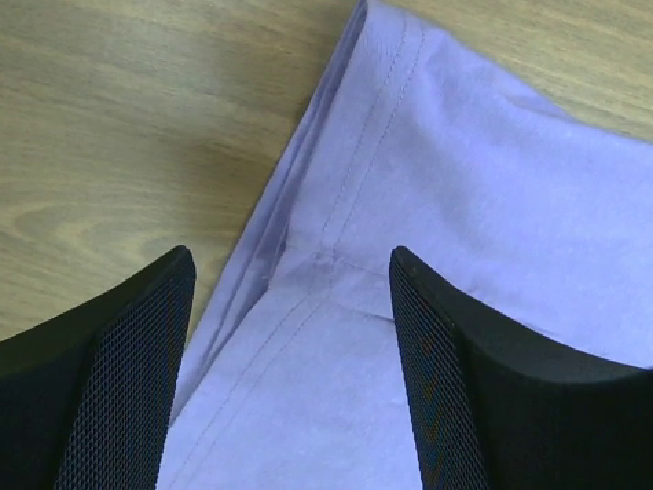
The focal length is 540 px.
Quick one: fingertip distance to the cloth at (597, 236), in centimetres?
13.0 cm
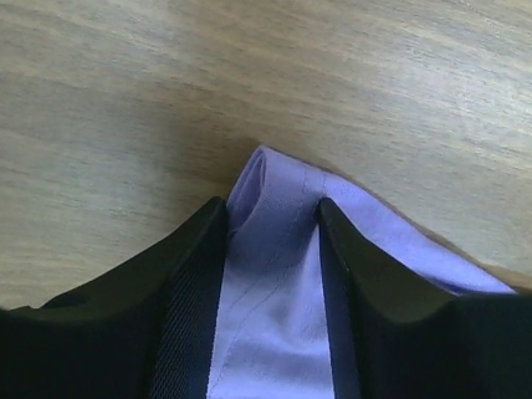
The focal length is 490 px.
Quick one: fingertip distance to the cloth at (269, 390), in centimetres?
6.7 cm
